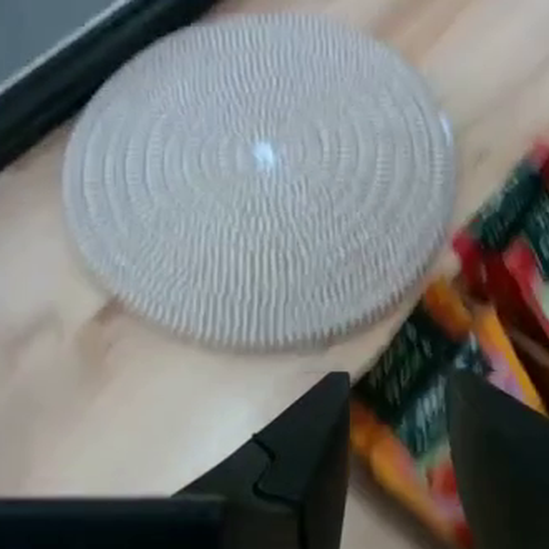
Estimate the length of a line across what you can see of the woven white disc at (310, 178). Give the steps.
True size ~ 19.2 cm
Edges: (64, 197), (453, 167)
Size in the image = sqrt((453 - 64)**2 + (197 - 167)**2) = 390 px
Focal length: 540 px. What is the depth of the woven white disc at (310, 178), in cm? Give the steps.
Distance = focal length * true size / size in the image = 540 * 19.2 / 390 = 26.6 cm
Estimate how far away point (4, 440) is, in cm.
22.4
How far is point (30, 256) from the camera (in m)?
0.254
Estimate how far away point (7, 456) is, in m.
0.222
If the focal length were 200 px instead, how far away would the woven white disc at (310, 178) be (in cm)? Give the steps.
Distance = focal length * true size / size in the image = 200 * 19.2 / 390 = 9.8 cm
